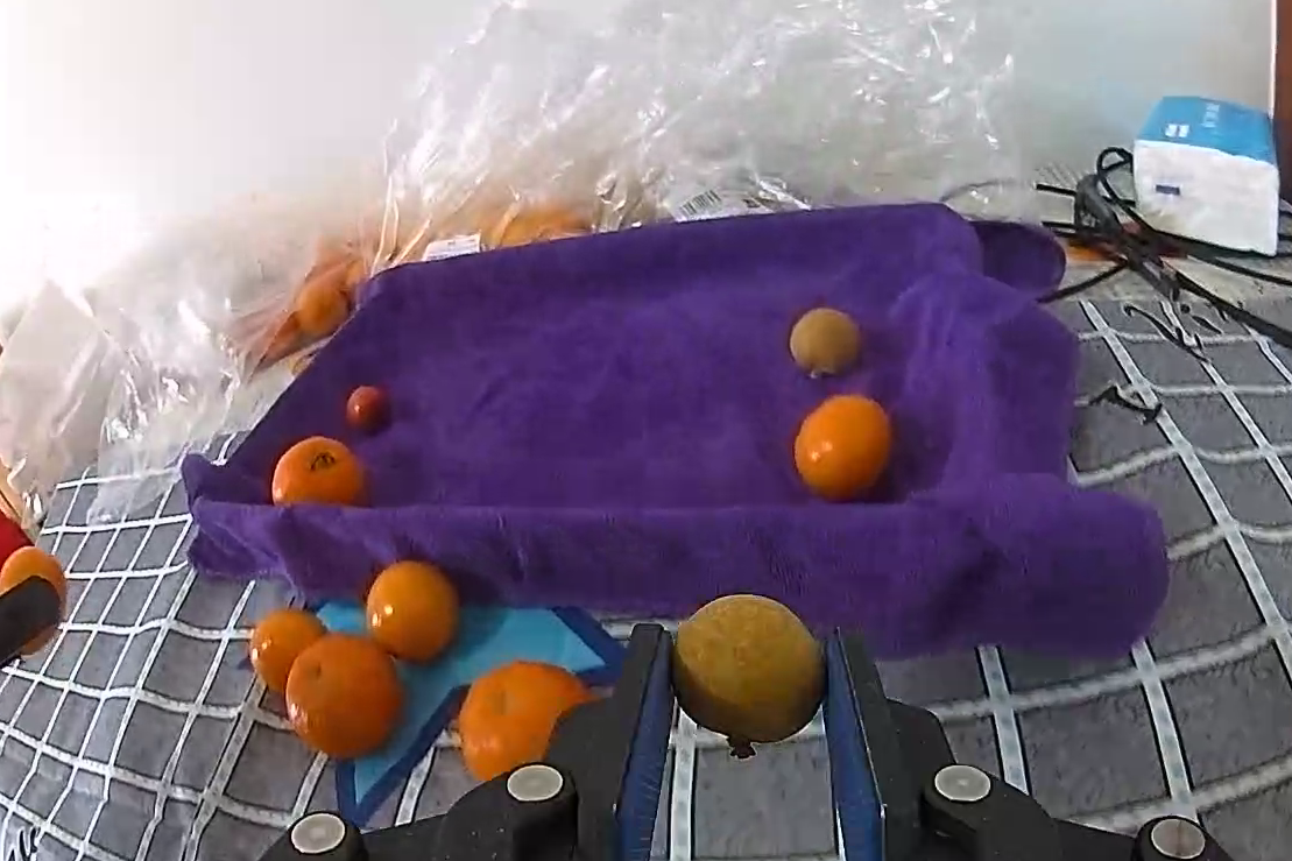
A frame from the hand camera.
[request] Check this for me: is the yellow-brown round fruit at [749, 669] wider than 5 centimetres? (yes/no)
[reply] no
[request] In camera terms, the target is the yellow-brown round fruit at [749, 669]: what left/right, up/down and forward/back move should the purple towel at [641, 392] make to get there? (in centimetres)
[reply] right: 4.6 centimetres, down: 6.2 centimetres, back: 20.3 centimetres
